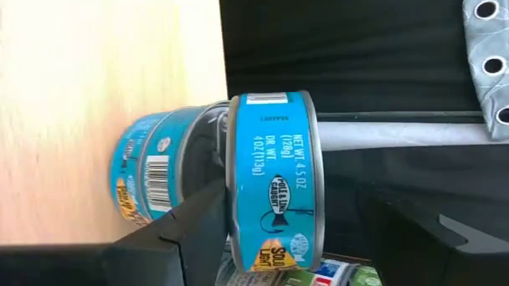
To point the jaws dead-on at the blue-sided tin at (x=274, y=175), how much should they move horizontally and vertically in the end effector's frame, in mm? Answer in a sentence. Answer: Move 9 mm to the left and 13 mm up to align with the blue-sided tin at (x=274, y=175).
